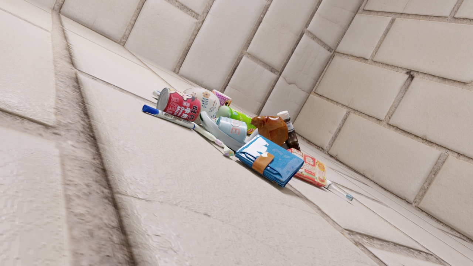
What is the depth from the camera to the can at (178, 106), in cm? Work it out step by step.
Opposite edges: (158, 96), (200, 112)
Physical size parallel to the image plane ≈ 10.9 cm
Size in the image = √((200 - 158)² + (112 - 96)²) = 45 px
Focal length ≈ 340 px
Depth = focal length · physical size / size in the image = 340 · 10.9 / 45 = 82.4 cm
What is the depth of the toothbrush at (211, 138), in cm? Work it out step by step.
Opposite edges: (194, 124), (232, 156)
Physical size parallel to the image plane ≈ 11.8 cm
Size in the image = √((232 - 194)² + (156 - 124)²) = 50 px
Depth = focal length · physical size / size in the image = 340 · 11.8 / 50 = 80.2 cm
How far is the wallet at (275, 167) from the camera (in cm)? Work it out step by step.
Opposite edges: (244, 144), (294, 174)
Physical size parallel to the image plane ≈ 13.3 cm
Size in the image = √((294 - 244)² + (174 - 144)²) = 58 px
Depth = focal length · physical size / size in the image = 340 · 13.3 / 58 = 78.0 cm
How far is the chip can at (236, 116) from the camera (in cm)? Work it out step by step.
Opposite edges: (218, 108), (255, 129)
Physical size parallel to the image plane ≈ 16.2 cm
Size in the image = √((255 - 218)² + (129 - 108)²) = 43 px
Depth = focal length · physical size / size in the image = 340 · 16.2 / 43 = 128.1 cm
